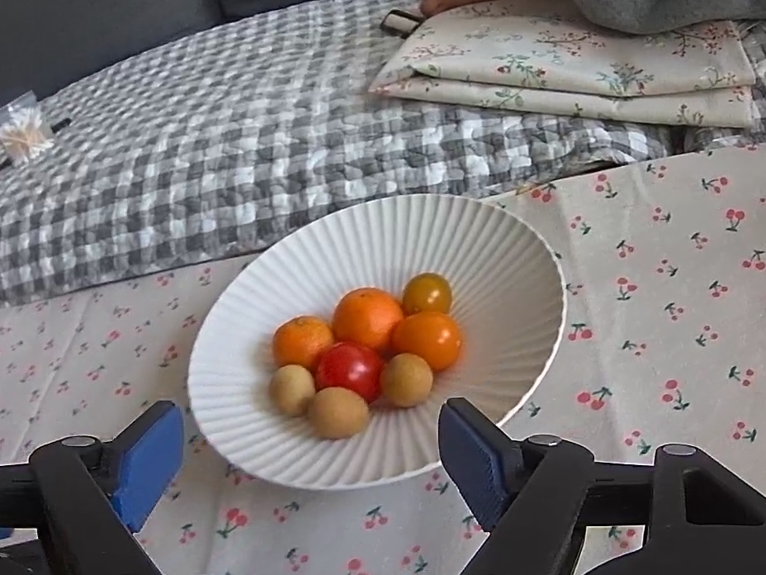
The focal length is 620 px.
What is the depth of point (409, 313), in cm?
34.4
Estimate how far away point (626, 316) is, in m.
0.312
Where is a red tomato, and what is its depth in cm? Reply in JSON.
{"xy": [349, 369], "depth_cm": 31.7}
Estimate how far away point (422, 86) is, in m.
0.460
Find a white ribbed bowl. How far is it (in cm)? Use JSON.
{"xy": [509, 262], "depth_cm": 33.6}
